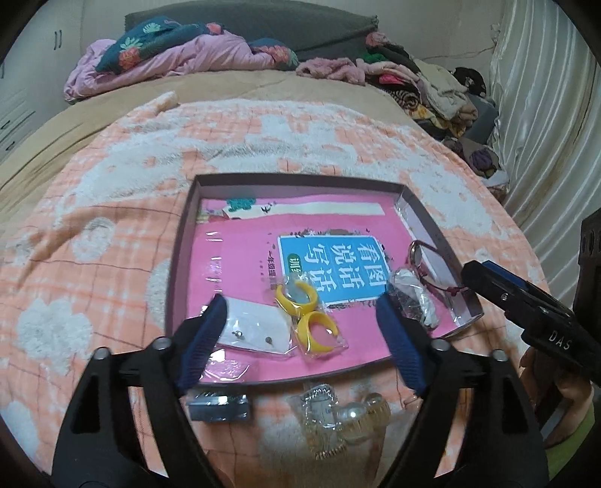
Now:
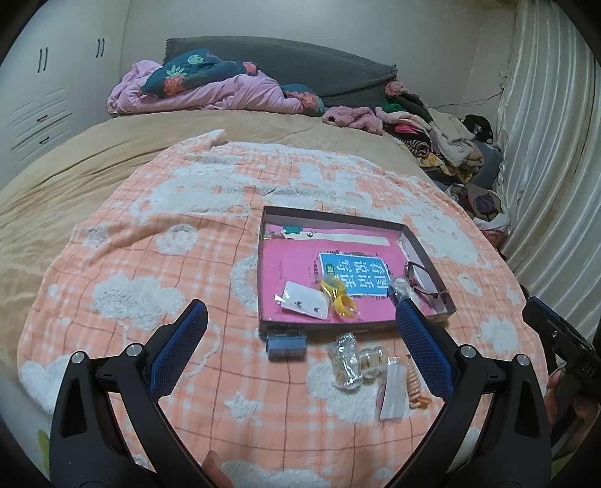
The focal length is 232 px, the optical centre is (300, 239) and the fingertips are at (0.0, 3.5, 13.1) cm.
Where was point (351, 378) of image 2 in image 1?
[328, 448]
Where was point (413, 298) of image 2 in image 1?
[426, 304]
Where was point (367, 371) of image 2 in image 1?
[352, 435]
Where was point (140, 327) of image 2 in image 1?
[57, 370]
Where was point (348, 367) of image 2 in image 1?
[324, 432]
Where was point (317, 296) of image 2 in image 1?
[272, 316]
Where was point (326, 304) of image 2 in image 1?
[287, 328]
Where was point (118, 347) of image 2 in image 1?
[45, 395]
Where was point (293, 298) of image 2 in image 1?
[231, 325]
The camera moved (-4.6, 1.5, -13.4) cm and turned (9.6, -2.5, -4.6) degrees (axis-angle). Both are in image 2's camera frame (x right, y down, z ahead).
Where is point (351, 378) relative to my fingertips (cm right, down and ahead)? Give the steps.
Match in image 1: (328, 448)
Lens distortion: too large to triangulate
Depth by eye: about 22.1 cm
Right of the camera: about 5.7 cm
Down from the camera: about 15.6 cm
Offset = (right, down, depth) - fingertips = (5.7, 15.6, 22.1) - (0.0, 3.5, 13.1) = (5.7, 12.1, 9.0) cm
Between the fingers? no
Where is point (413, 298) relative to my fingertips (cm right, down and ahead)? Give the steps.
Match in image 1: (426, 304)
Lens distortion: noticeable, but triangulation still works here
With the camera's turn undone = (426, 304) rotated by (-9.6, 2.5, 4.6) degrees = (441, 362)
Parallax in y = 362 - 298 = 64 px
Pixels from centre = 362 - 239 = 123 px
Depth = (focal length * move down - pixels from centre * move ahead) / parallax = (232 * 1.5 - 123 * (-13.4)) / 64 = (348 - (-1648.2)) / 64 = 1996.2 / 64 = 31.2 cm
Right of the camera: about 17.1 cm
Down from the camera: about 8.9 cm
Offset = (right, down, depth) - fingertips = (17.1, 8.9, 31.2) - (0.0, 3.5, 13.1) = (17.1, 5.4, 18.1) cm
Between the fingers? no
